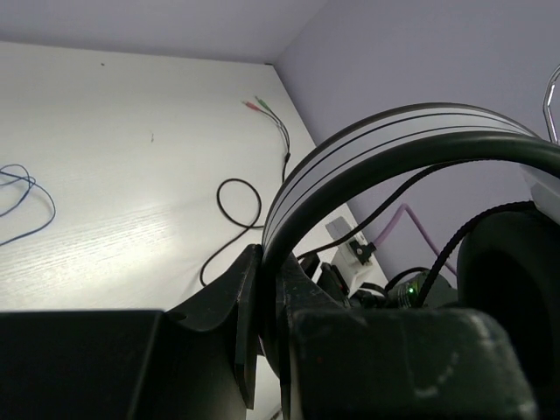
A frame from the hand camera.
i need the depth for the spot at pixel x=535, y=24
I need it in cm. Approx. 59.4cm
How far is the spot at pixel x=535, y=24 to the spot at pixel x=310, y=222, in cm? Approx. 73.2cm
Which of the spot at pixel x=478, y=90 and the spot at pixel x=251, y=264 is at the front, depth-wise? The spot at pixel x=251, y=264
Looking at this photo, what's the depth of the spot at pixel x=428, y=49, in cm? Approx. 71.0cm
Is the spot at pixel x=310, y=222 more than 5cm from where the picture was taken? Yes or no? Yes
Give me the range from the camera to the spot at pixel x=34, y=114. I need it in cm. Approx. 50.0cm
